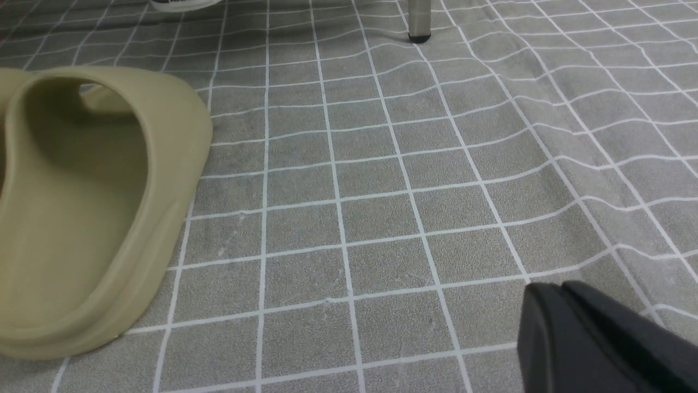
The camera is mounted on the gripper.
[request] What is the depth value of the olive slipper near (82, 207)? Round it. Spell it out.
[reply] thirty-one centimetres
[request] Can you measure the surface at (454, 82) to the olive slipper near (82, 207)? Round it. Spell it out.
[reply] thirty centimetres
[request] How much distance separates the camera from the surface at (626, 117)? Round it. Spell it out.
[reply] thirty-seven centimetres
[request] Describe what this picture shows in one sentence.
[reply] A curved olive-tan object with an opening sits at the left on a slightly wrinkled grey cloth with a white grid, with a dark gripper part at the bottom right and parts of other objects at the top.
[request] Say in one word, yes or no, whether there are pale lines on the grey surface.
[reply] Yes
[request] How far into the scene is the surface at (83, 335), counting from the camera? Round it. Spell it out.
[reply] twenty-four centimetres
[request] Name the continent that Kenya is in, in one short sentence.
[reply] Kenya is in Africa.
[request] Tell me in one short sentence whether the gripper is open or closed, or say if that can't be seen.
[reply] It can't be seen, because only one dark part is visible at the bottom right.
